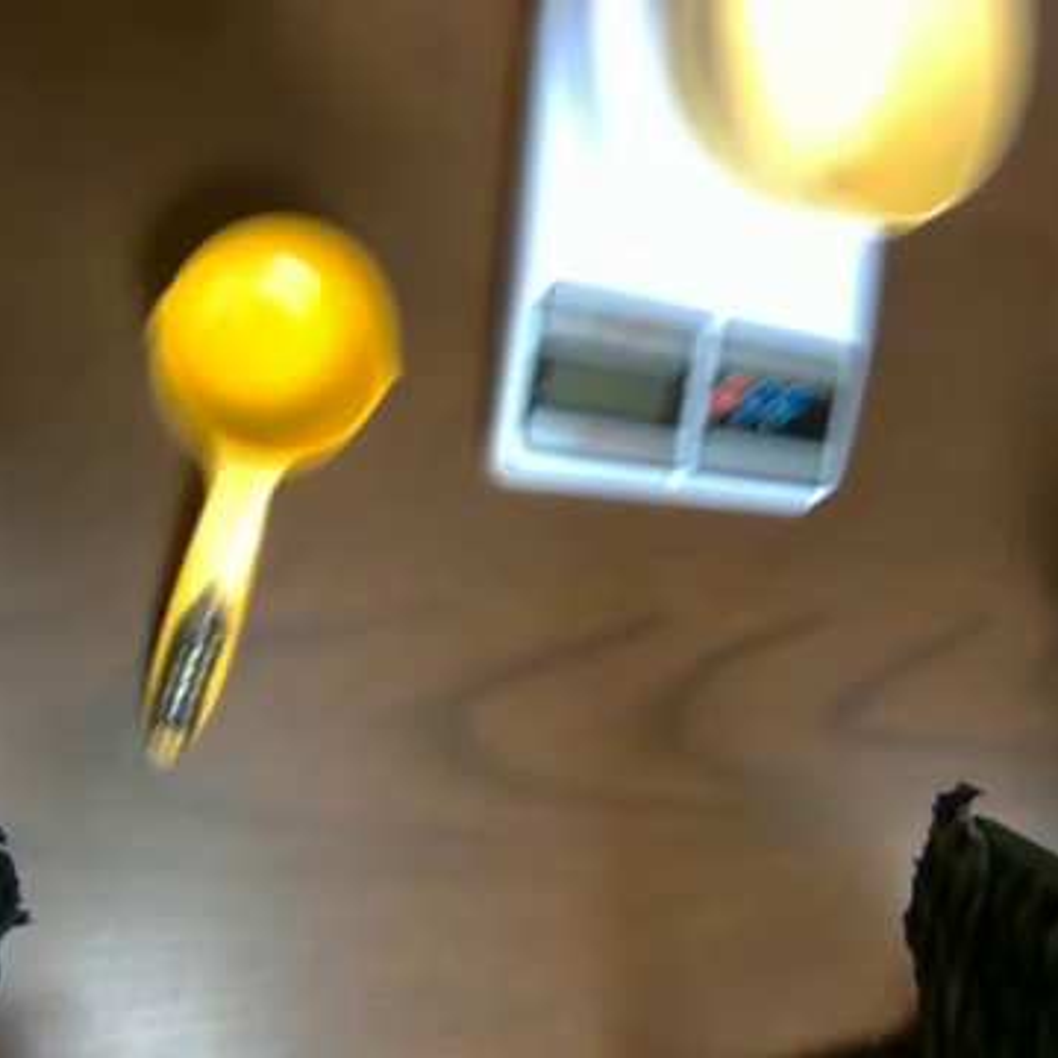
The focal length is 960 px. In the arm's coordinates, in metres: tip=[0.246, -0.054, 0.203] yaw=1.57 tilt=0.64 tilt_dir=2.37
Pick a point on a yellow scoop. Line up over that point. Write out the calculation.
Yellow scoop: pixel (268, 336)
Where the gripper would land: (139, 631)
Offset right in the picture ≈ 0.033 m
Offset up in the picture ≈ 0.086 m
Picture right, in the arm's axes = (cos(yaw), sin(yaw)) = (cos(1.57), sin(1.57)) = (0.001, 1.000)
Picture up, in the arm's axes = (-sin(yaw), cos(yaw)) = (-1.000, 0.001)
Move = offset right × picture right + offset up × picture up = 0.033 × (0.001, 1.000) + 0.086 × (-1.000, 0.001) = (-0.086, 0.033) m
Target = tip + move = (0.246, -0.054) + (-0.086, 0.033) = (0.160, -0.021) m
Length of the move = √((-0.086)² + 0.033²) = 0.092 m
Lined up already (within 0.02 m)? 0.092 ≥ 0.02, so no
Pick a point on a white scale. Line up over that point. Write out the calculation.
White scale: pixel (686, 339)
Where the gripper would land: (139, 631)
Offset right in the picture ≈ 0.180 m
Offset up in the picture ≈ 0.097 m
Picture right, in the arm's axes = (cos(yaw), sin(yaw)) = (cos(1.57), sin(1.57)) = (0.001, 1.000)
Picture up, in the arm's axes = (-sin(yaw), cos(yaw)) = (-1.000, 0.001)
Move = offset right × picture right + offset up × picture up = 0.180 × (0.001, 1.000) + 0.097 × (-1.000, 0.001) = (-0.097, 0.180) m
Target = tip + move = (0.246, -0.054) + (-0.097, 0.180) = (0.149, 0.126) m
Length of the move = √((-0.097)² + 0.180²) = 0.204 m
Lined up already (within 0.02 m)? 0.204 ≥ 0.02, so no
